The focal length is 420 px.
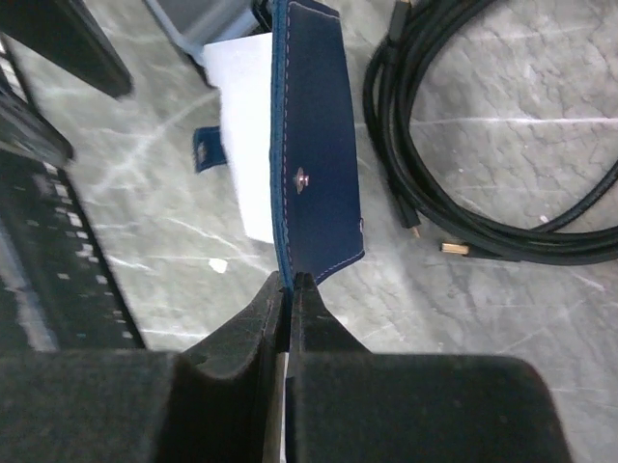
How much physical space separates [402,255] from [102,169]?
7.53 inches

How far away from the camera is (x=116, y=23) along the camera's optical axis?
243 millimetres

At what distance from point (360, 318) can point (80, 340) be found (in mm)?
195

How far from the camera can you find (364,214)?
0.761 ft

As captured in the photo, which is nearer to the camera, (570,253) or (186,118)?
(570,253)

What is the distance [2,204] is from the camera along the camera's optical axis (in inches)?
11.11

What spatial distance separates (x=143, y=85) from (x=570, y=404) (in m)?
0.301

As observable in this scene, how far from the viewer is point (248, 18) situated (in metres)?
0.213

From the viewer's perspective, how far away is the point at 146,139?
252mm

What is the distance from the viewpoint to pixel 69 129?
10.35 inches

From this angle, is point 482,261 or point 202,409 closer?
point 202,409

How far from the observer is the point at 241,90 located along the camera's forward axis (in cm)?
18.3

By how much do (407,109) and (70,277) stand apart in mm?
242

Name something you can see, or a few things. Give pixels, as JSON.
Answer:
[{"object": "coiled black cable", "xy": [547, 145]}]

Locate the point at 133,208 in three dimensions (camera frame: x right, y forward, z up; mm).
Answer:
(-110, 263, 14)

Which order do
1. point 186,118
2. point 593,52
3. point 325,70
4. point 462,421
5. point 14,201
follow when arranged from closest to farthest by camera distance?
point 462,421 → point 325,70 → point 593,52 → point 186,118 → point 14,201

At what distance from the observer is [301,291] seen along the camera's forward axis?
4.69 inches

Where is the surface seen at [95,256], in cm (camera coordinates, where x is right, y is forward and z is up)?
(-14.1, 27.5, -1.6)
